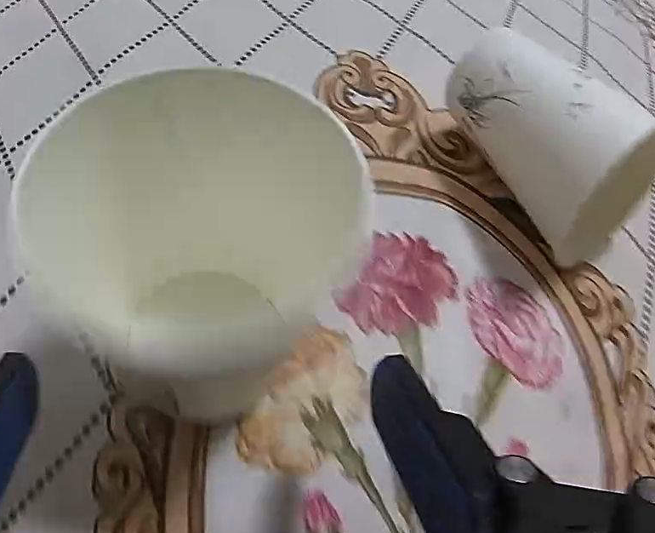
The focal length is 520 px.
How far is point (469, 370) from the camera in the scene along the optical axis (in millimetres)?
180

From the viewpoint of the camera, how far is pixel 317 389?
0.556ft

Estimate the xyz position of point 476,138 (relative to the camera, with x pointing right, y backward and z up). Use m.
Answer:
(0.066, -0.216, 0.053)

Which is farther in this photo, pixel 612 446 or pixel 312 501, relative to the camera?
pixel 612 446

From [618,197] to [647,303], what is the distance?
0.061m

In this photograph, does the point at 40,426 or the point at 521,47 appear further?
the point at 521,47

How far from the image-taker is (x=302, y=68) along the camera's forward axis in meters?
0.251

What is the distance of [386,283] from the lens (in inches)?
7.64

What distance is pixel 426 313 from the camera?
18.9cm

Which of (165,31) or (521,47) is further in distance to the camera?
(165,31)

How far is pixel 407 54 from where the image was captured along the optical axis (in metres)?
0.270

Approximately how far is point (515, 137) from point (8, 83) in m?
0.244

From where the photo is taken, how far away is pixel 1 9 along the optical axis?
25.9 cm

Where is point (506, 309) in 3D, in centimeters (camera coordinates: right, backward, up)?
(7.0, -19.6, -1.7)

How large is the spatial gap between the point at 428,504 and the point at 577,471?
11.0cm

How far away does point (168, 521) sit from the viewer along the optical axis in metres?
0.140

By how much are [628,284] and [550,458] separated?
0.301 feet

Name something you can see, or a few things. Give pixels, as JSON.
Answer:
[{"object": "white paper cup", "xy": [195, 240]}]
